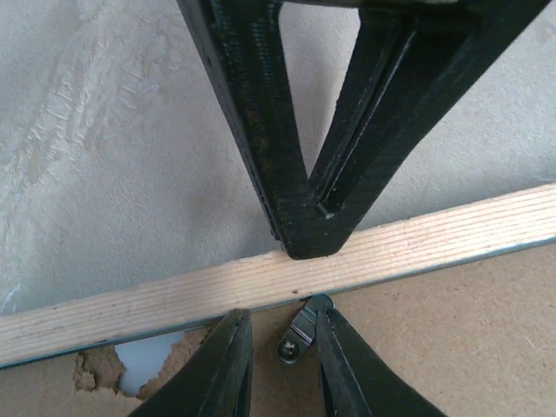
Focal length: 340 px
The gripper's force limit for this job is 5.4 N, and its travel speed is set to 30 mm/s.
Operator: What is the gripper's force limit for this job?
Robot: The gripper's force limit is 5.4 N.
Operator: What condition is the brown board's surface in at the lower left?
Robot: Torn and peeling
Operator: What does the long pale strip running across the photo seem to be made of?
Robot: It seems to be made of wood.
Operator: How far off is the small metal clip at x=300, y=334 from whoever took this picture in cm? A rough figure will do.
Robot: 10
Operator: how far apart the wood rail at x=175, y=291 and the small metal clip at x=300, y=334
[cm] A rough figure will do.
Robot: 4
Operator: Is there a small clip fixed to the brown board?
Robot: Yes, there is.
